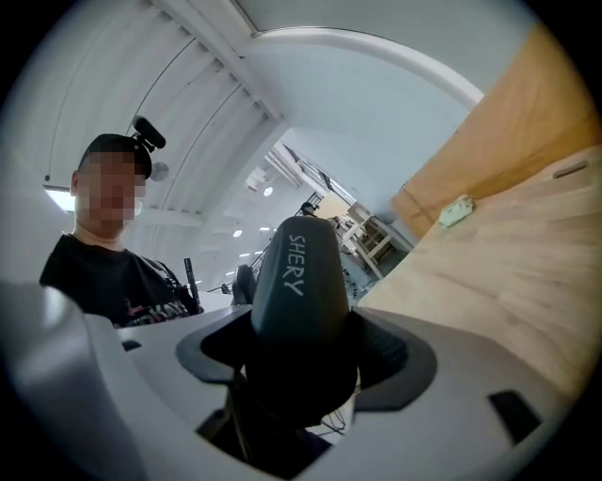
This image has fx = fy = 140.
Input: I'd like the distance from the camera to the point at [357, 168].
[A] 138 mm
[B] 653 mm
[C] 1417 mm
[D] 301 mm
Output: C
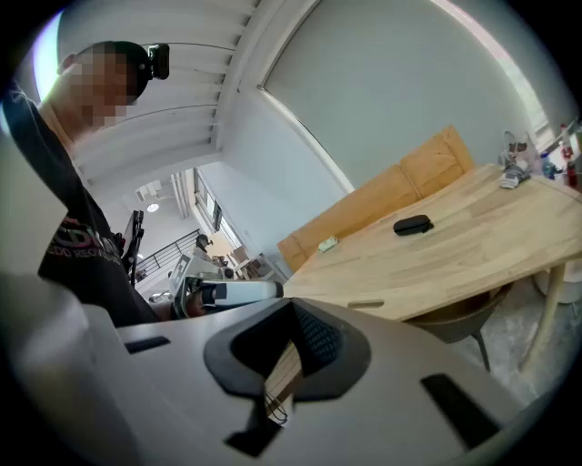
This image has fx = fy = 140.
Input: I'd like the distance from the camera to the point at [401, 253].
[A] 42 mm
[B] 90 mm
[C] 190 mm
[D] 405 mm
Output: D
